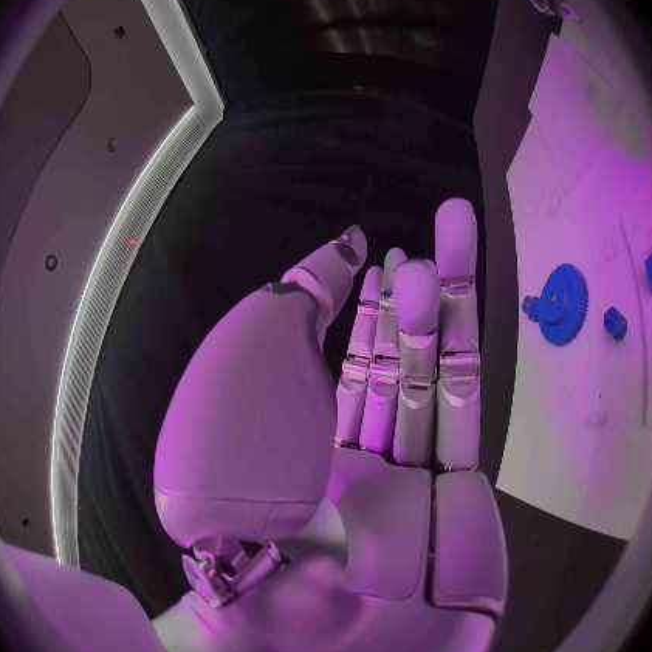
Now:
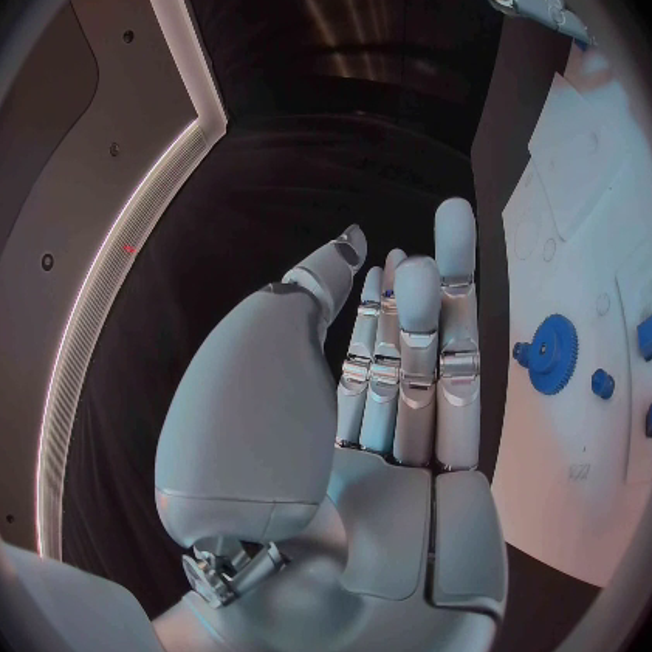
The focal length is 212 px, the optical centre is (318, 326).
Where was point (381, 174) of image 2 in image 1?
[383, 146]
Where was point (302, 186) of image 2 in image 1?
[303, 163]
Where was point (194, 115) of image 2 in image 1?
[190, 103]
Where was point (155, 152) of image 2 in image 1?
[153, 143]
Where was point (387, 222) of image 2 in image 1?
[391, 193]
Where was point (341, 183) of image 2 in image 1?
[342, 157]
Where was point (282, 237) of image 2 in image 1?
[286, 215]
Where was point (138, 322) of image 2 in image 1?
[145, 312]
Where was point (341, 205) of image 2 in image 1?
[343, 179]
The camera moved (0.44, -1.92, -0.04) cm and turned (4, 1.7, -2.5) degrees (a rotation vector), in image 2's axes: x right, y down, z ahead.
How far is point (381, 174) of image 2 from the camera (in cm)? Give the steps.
Same point in image 1: (383, 146)
Lens distortion: too large to triangulate
Estimated depth ~ 82.7 cm
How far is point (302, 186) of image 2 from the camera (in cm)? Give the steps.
Same point in image 1: (303, 163)
Lens distortion: too large to triangulate
Estimated depth ~ 87.2 cm
